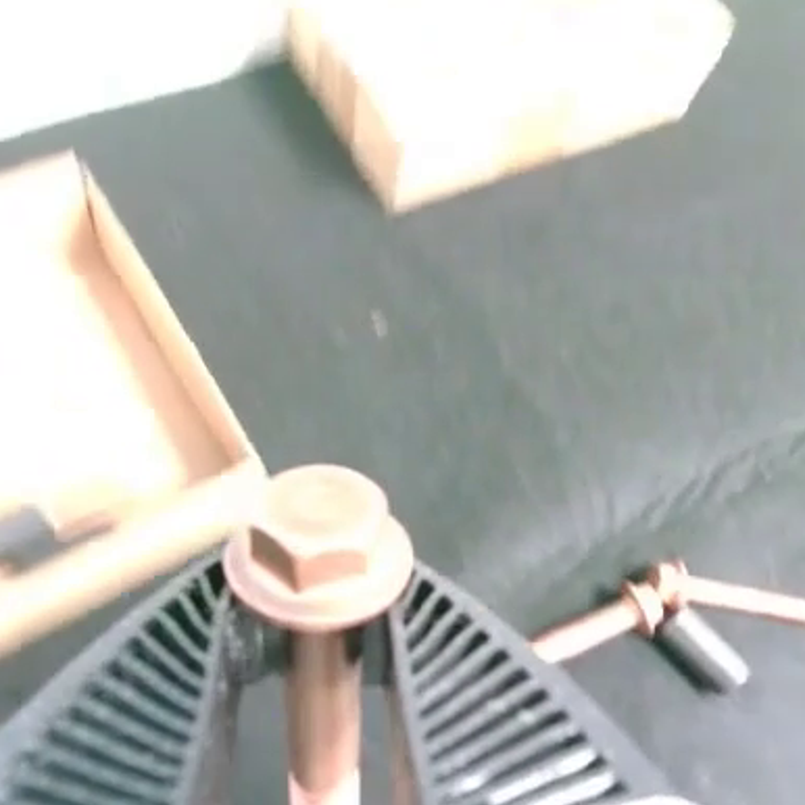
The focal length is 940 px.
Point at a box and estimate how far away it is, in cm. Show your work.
Position in the image: (466, 67)
Edge pixels: (301, 76), (708, 76)
Size in pixels = 708 - 301 = 407 px
Real size ~ 22.7 cm
Distance from the camera = focal length * real size / size in pixels = 940 * 22.7 / 407 = 52.4 cm
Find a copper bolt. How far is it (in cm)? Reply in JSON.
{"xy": [322, 562], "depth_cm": 10.8}
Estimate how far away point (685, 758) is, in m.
0.368
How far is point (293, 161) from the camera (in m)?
0.478
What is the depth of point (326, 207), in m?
0.467
